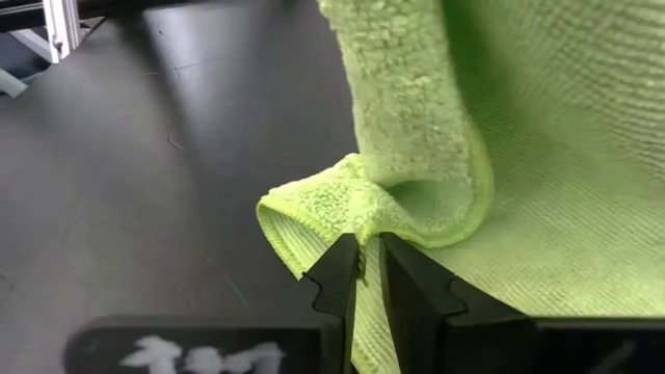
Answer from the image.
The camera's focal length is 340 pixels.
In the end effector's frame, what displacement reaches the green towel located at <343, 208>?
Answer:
left by 0.01 m / up by 0.01 m / forward by 0.01 m
